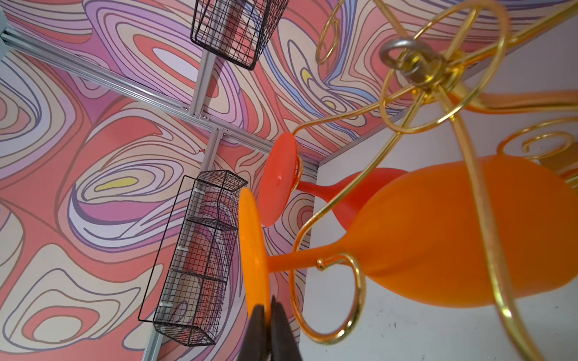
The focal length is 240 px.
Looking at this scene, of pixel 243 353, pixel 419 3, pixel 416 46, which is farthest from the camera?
pixel 419 3

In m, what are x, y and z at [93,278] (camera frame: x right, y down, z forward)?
(-0.467, 0.220, 0.513)

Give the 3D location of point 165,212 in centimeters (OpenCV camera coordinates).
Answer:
(-34.9, 8.4, 62.7)

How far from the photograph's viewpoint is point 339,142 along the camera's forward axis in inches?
30.25

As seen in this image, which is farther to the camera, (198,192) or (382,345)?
(198,192)

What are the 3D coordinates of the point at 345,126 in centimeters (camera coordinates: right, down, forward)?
(15.8, -14.7, 69.8)

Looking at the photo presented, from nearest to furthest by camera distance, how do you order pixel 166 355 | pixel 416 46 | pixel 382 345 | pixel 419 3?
pixel 416 46 < pixel 419 3 < pixel 382 345 < pixel 166 355

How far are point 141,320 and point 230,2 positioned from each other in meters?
0.656

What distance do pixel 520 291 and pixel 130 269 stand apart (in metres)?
0.686

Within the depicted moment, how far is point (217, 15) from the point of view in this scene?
0.427 metres

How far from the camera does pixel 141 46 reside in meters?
0.550

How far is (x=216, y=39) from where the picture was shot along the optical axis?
0.481 meters

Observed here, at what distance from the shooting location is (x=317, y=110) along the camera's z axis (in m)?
0.663

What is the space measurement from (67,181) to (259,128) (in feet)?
1.771

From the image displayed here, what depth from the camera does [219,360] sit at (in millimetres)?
601

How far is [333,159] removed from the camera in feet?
2.678

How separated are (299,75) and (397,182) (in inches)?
19.37

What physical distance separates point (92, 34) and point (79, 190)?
366 millimetres

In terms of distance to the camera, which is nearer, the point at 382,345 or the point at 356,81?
the point at 382,345

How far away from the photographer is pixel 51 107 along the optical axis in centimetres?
55.6

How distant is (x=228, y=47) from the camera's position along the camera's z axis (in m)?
0.527

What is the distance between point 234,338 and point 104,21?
2.664 ft

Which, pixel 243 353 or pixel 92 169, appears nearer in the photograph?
pixel 243 353
